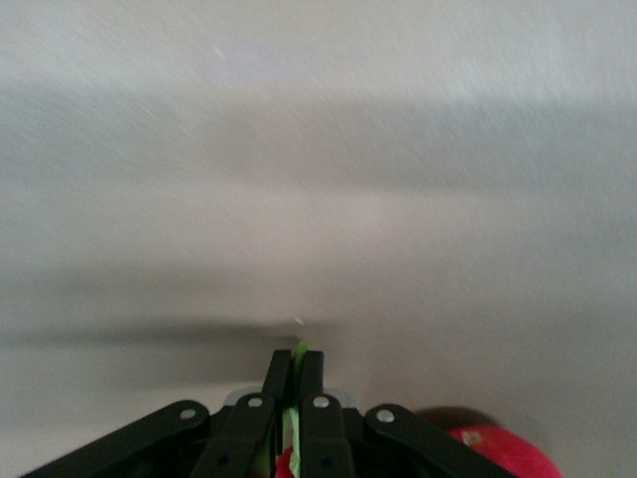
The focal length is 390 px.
Prompt: checking depth order, the spot at pixel (304, 380) or the spot at pixel (499, 323) nearer the camera?
Response: spot at pixel (304, 380)

Prompt: I need the depth offset of the spot at pixel (467, 328) relative to the spot at pixel (254, 145), please. (Unit: cm)
Response: 3

Prompt: If I'm looking through this camera, how far away is the spot at pixel (28, 304)? (Unit: cm)
Response: 15

Prompt: How far apart, point to point, are the spot at pixel (254, 145) and the spot at pixel (499, 323)? (Unit: cm)
Response: 13

Prompt: Tell me the distance between the spot at pixel (163, 171) and the spot at pixel (304, 380). (Unit: cm)
Response: 9

Prompt: What is the distance between the camera and the spot at pixel (163, 171)? (Unit: cm)
Response: 14

